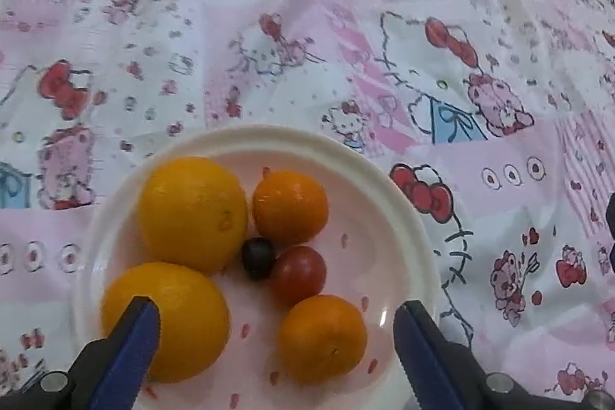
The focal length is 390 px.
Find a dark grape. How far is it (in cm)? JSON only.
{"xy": [258, 258], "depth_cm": 20.8}
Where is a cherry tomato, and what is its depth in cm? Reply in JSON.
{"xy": [300, 274], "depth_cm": 19.9}
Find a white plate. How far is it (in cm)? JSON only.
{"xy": [382, 225], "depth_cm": 22.1}
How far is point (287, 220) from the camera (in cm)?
20.6
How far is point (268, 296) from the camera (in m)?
0.215
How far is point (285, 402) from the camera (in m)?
0.188
